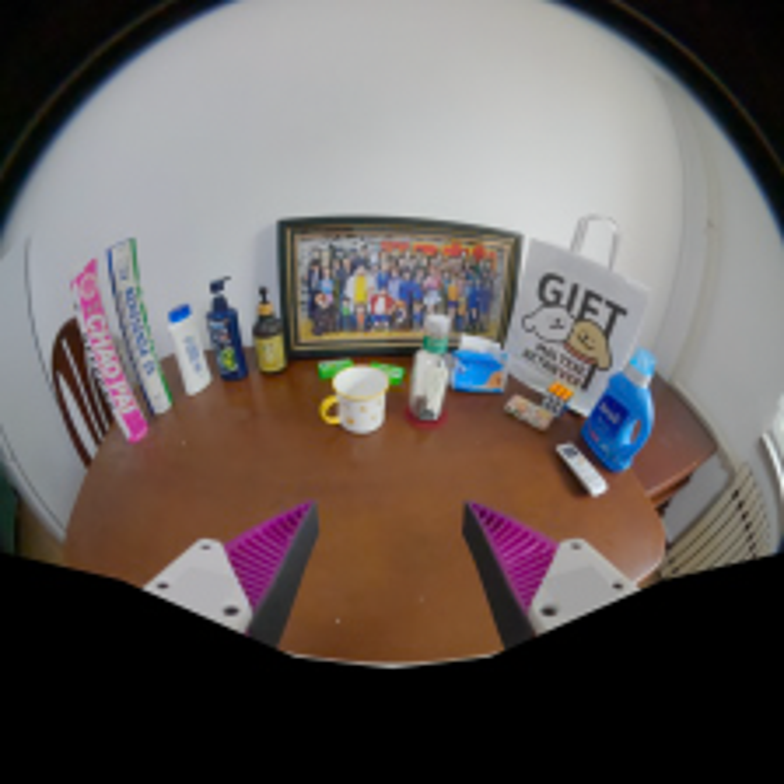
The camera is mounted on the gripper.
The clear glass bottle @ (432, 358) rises 19.9 centimetres from the table.
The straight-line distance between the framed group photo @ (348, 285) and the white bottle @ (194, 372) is 41.0 centimetres.
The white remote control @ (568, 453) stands 2.4 centimetres high.
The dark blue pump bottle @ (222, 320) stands 22.3 centimetres high.
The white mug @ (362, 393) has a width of 10.0 centimetres.
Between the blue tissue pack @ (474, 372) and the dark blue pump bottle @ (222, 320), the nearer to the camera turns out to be the dark blue pump bottle.
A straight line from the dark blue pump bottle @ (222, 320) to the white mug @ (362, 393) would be 33.6 centimetres long.
